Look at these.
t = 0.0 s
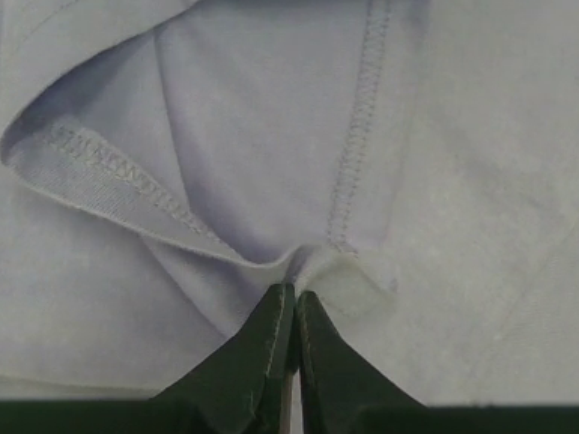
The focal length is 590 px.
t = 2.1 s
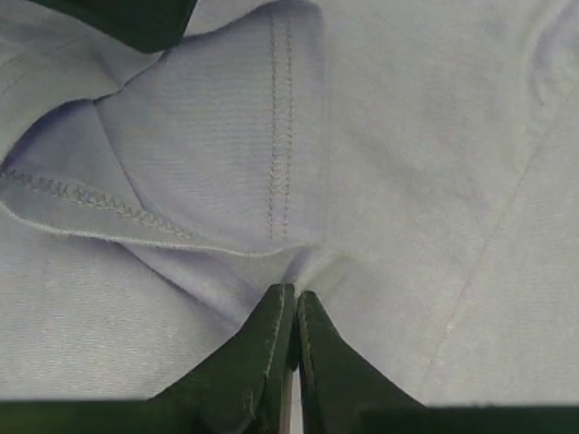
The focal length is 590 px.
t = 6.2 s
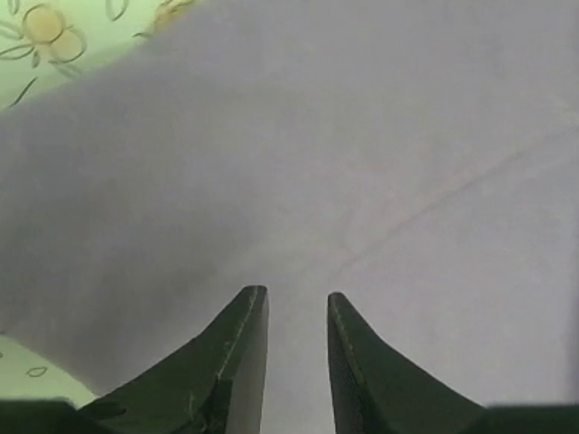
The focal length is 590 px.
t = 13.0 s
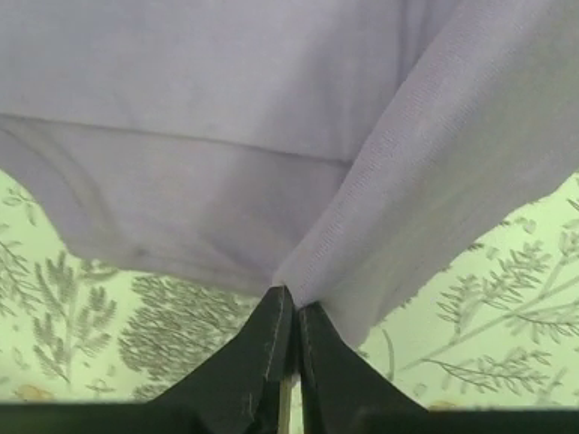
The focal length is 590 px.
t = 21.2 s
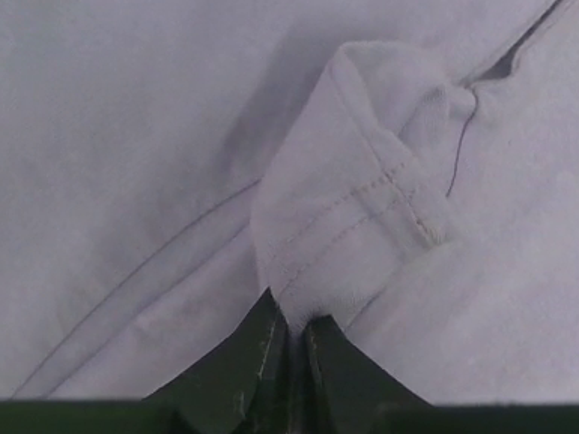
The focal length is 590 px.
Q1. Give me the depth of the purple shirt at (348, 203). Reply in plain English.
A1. Looks like 141 mm.

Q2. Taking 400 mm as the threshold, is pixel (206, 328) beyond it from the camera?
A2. No.

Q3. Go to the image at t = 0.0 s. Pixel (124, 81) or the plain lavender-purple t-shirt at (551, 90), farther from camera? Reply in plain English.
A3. The plain lavender-purple t-shirt at (551, 90).

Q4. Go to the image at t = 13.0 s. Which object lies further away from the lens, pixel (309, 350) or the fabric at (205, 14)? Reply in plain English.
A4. The fabric at (205, 14).

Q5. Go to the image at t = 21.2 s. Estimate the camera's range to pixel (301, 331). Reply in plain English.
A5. 132 mm or so.

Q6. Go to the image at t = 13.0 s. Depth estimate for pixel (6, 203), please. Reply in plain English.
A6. The depth is 237 mm.

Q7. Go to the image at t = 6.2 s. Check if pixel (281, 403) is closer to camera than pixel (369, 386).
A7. No.

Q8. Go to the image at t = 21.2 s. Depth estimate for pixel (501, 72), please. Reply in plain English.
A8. That's 149 mm.

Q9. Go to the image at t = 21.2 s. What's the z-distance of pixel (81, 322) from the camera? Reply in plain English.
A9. 174 mm.

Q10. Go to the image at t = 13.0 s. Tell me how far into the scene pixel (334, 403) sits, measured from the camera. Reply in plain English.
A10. Estimated at 77 mm.

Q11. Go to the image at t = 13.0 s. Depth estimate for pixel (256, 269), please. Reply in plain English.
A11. 233 mm, roughly.

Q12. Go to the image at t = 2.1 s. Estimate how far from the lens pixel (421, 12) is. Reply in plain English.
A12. That's 201 mm.

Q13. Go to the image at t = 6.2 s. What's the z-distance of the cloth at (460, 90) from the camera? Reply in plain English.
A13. Approximately 193 mm.

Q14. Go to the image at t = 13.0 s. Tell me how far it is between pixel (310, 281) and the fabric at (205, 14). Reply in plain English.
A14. Just about 107 mm.

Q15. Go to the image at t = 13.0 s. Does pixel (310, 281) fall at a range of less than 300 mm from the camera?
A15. Yes.

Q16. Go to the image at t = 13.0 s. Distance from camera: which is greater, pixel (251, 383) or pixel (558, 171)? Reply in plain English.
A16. Pixel (558, 171) sits farther back.

